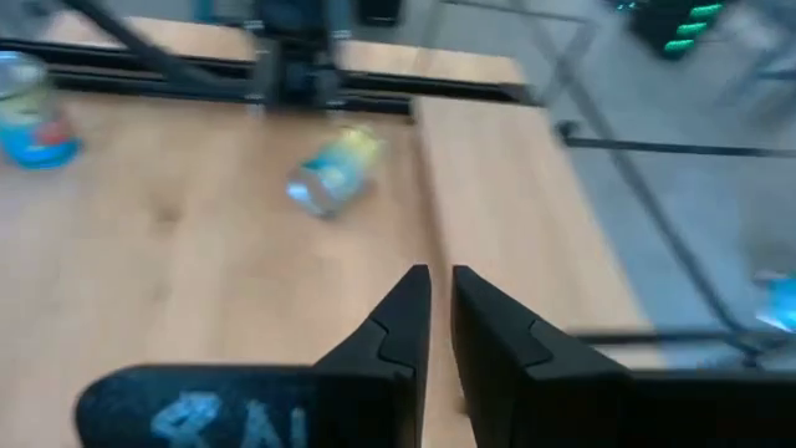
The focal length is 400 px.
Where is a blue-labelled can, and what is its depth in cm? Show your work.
Pixel: (40, 143)
Endpoints: (39, 61), (39, 167)
Size in pixels = 167 - 61 = 106 px
Real size: about 10.9 cm
Depth = focal length * real size / size in pixels = 400 * 10.9 / 106 = 41.1 cm
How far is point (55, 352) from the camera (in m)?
0.33
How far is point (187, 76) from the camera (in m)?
0.52
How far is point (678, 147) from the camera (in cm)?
232.0
